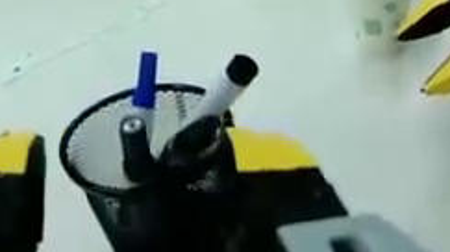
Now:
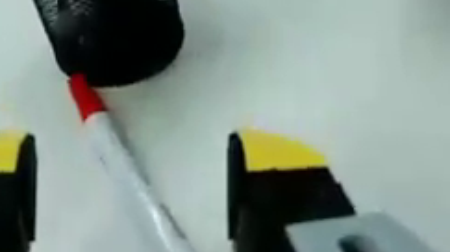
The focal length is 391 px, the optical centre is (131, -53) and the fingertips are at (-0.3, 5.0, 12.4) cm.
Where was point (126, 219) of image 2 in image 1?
out of view
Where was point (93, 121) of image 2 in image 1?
out of view
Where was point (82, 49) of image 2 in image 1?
[140, 239]
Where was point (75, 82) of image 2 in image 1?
out of view
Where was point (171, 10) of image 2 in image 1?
[227, 199]
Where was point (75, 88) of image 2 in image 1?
out of view
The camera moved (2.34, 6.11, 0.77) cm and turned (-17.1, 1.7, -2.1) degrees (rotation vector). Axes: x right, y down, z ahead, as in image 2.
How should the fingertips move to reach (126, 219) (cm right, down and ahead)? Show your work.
Match in image 1: out of view, so can't triangulate
Depth ≈ 13.4 cm
Right of the camera ≈ -0.2 cm
Down from the camera ≈ 11.3 cm
From the fingertips = (right, down, depth) − fingertips = (-0.2, 11.3, 13.4) − (-0.3, 5.0, 12.4) = (0.1, 6.3, 1.0) cm
Is that point where the fingertips would close? no
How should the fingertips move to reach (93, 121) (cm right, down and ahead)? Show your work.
Match in image 1: out of view, so can't triangulate
Depth ≈ 17.0 cm
Right of the camera ≈ -1.8 cm
Down from the camera ≈ 8.2 cm
From the fingertips = (right, down, depth) − fingertips = (-1.8, 8.2, 17.0) − (-0.3, 5.0, 12.4) = (-1.5, 3.2, 4.6) cm
Is that point where the fingertips would close? no
